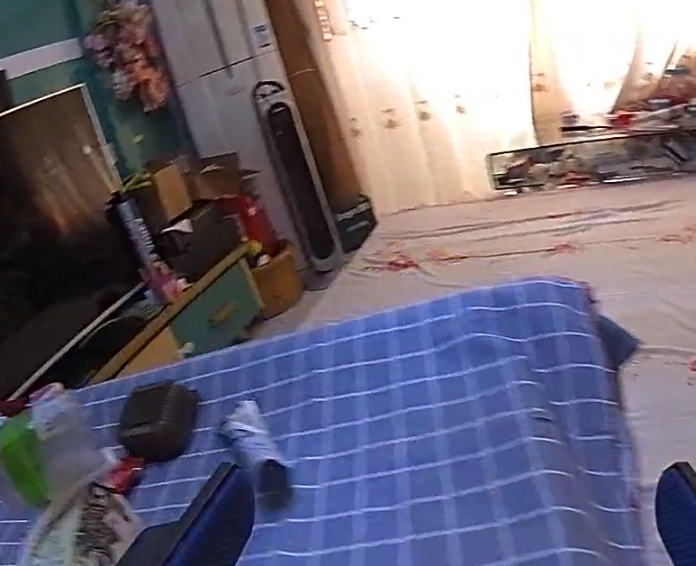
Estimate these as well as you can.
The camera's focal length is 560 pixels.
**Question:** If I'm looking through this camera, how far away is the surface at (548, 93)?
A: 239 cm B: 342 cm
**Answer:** A: 239 cm

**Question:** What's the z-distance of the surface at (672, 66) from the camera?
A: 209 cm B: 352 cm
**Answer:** A: 209 cm

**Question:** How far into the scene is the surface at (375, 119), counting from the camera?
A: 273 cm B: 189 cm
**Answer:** A: 273 cm

